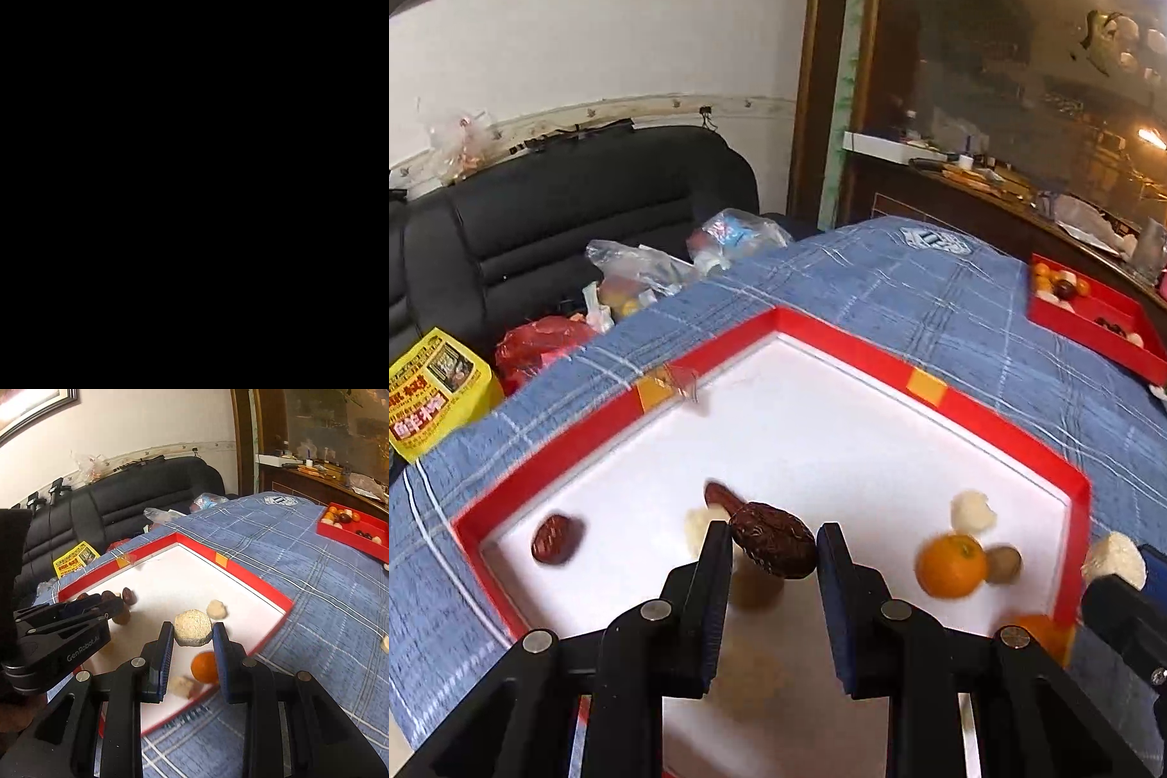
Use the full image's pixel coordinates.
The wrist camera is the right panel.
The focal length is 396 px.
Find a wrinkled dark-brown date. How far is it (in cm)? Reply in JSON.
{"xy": [774, 548], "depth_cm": 11.3}
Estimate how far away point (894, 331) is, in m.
0.33
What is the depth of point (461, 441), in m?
0.19
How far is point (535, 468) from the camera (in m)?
0.17
